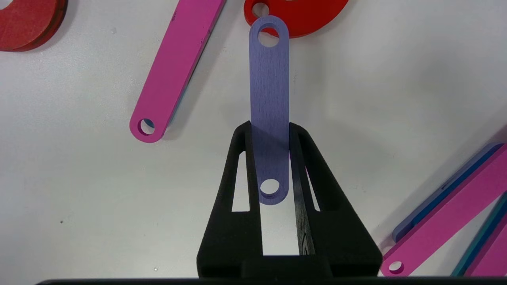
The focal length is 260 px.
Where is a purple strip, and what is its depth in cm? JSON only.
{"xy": [269, 91], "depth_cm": 11.8}
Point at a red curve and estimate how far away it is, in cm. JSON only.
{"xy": [300, 16], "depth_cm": 13.5}
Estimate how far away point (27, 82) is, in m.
0.149
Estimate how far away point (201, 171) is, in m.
0.160
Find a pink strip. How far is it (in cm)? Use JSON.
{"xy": [178, 67], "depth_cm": 13.6}
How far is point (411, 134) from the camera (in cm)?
15.3
